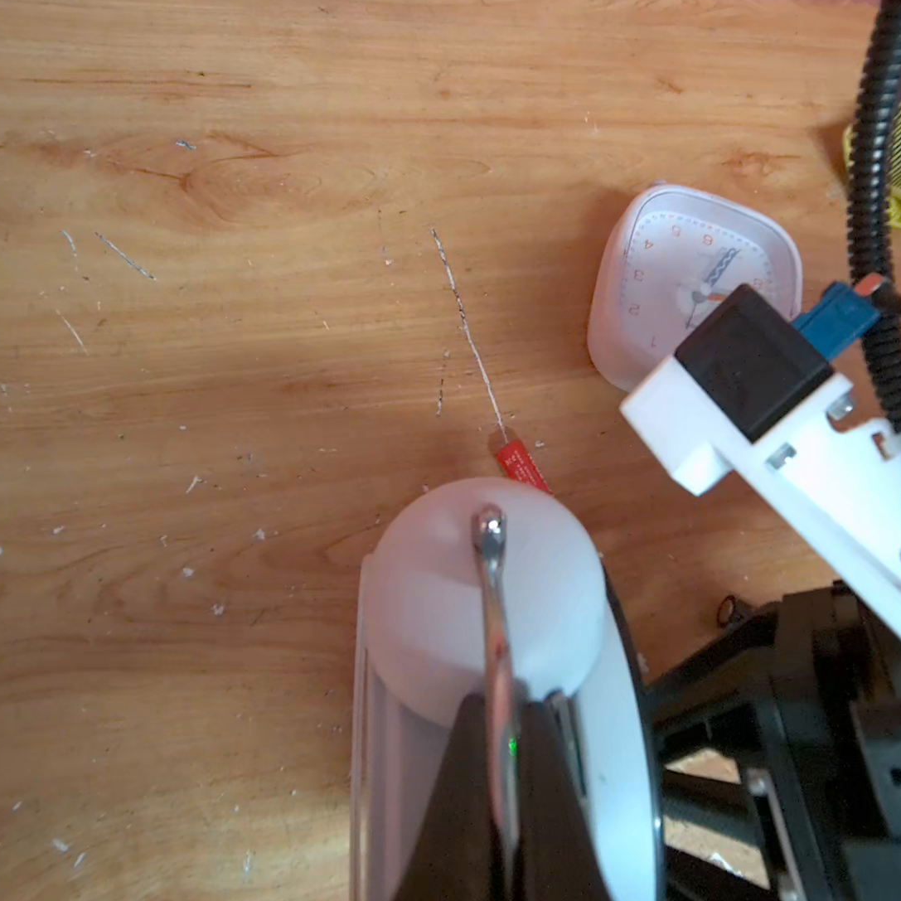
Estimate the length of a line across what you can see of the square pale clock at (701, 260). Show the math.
Actual size ≈ 10.0 cm
Edge pixels: (589, 311), (780, 225)
Size in pixels = √((780 - 589)² + (311 - 225)²) = 209 px
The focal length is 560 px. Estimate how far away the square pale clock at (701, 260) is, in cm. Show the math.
Distance = focal length × actual size / size in pixels = 560 × 10.0 / 209 = 26.8 cm
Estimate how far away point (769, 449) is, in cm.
12.9
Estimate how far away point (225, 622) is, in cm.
20.4
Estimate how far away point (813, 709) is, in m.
0.120
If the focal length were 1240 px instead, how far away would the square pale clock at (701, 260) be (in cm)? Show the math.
Distance = focal length × actual size / size in pixels = 1240 × 10.0 / 209 = 59.3 cm
